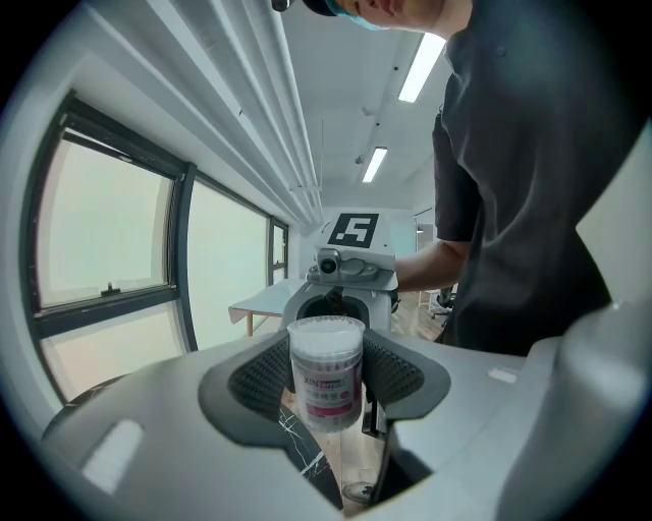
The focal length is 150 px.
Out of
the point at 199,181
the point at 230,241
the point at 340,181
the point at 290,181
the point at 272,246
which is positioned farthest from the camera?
the point at 340,181

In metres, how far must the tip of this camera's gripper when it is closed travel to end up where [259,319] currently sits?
2.46

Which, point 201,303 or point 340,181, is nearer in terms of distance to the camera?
point 201,303

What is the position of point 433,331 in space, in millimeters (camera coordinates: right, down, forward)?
(1773, 1193, 2087)

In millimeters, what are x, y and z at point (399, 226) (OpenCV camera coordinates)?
(2143, -932, 4131)

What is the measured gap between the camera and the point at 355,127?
207.4 centimetres

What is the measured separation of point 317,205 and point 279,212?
0.74 m

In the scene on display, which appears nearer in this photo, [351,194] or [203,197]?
[203,197]

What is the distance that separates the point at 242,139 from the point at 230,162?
0.22 meters

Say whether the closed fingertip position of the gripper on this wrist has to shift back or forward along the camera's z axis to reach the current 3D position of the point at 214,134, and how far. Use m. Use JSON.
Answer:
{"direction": "forward", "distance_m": 0.586}

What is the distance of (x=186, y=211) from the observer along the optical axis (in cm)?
82.5

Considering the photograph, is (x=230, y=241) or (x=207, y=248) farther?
(x=230, y=241)

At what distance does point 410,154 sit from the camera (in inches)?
107.41

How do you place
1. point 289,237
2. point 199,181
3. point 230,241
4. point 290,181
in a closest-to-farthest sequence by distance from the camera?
1. point 199,181
2. point 230,241
3. point 290,181
4. point 289,237

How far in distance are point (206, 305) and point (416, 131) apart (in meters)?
3.87

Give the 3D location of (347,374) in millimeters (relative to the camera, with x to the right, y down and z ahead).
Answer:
(15, 79, 89)

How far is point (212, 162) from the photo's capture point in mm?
828

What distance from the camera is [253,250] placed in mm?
1955

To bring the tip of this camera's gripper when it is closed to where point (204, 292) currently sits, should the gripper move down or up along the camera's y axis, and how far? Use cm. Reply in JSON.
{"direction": "down", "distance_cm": 23.2}

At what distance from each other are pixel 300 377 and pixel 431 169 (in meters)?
4.50

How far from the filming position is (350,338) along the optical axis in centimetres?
9.4

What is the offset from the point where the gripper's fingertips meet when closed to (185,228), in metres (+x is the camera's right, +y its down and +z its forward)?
(-0.959, -0.261, 0.722)

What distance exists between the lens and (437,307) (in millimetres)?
2862

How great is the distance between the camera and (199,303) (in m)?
1.01

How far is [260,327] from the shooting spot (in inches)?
82.02

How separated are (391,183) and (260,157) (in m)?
4.11

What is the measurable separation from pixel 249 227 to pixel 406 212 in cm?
420.0
